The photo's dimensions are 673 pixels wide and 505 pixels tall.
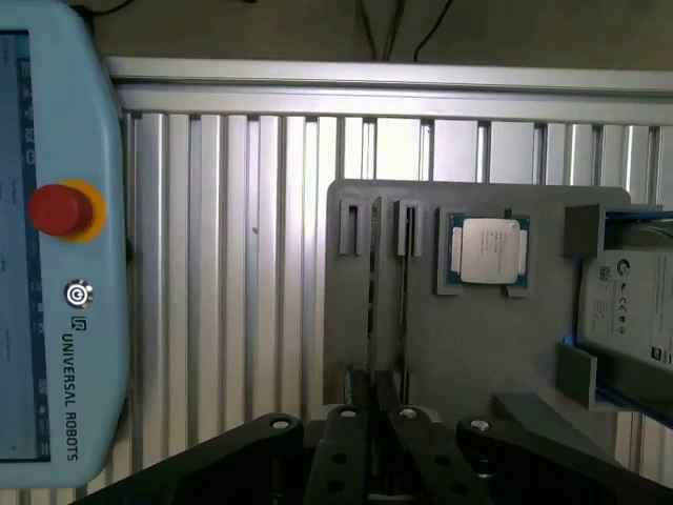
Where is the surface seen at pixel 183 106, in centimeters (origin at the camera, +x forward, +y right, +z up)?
(28.2, -10.4, 10.3)

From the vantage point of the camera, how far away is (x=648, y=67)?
3.515 ft

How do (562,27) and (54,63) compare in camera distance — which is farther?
(562,27)

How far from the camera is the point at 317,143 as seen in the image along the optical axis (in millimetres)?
286

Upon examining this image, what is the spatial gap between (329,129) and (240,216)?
0.085 m

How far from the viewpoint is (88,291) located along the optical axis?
24.5 centimetres

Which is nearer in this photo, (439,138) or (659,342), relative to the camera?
(659,342)

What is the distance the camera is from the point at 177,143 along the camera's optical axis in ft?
0.930

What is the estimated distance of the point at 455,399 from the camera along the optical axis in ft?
0.930

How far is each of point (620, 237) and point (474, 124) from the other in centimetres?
11.5

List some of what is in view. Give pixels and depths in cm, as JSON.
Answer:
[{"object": "grey holder tray", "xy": [473, 347], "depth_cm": 28.2}, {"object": "ram", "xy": [405, 295], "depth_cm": 27.7}]

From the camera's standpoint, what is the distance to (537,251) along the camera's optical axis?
0.917 feet

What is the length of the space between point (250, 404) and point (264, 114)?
0.203 metres

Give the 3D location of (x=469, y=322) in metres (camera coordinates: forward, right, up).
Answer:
(0.282, 0.091, -0.044)

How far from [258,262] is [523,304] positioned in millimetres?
184

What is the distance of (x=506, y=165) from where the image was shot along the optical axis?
28.4 centimetres

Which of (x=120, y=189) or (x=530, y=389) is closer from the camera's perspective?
(x=120, y=189)

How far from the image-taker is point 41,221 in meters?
0.223
